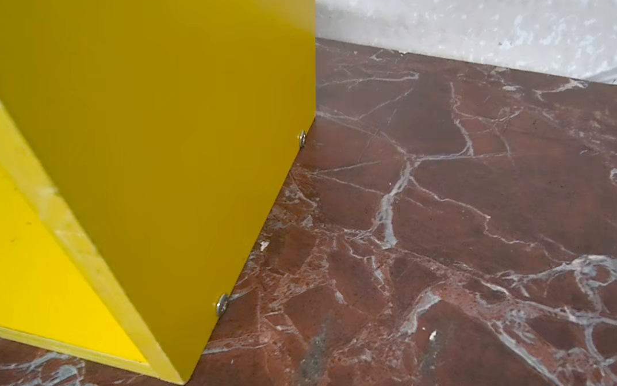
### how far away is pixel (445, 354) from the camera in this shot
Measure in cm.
Roughly 17.1 centimetres from the viewpoint.

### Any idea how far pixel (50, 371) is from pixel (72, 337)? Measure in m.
Around 0.018 metres, point to point.

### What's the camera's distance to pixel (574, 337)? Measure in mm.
It's about 173 millimetres away.

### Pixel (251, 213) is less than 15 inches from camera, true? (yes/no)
yes

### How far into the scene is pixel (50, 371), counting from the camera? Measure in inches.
The depth is 6.9 inches.

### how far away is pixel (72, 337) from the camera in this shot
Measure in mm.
About 174 millimetres.

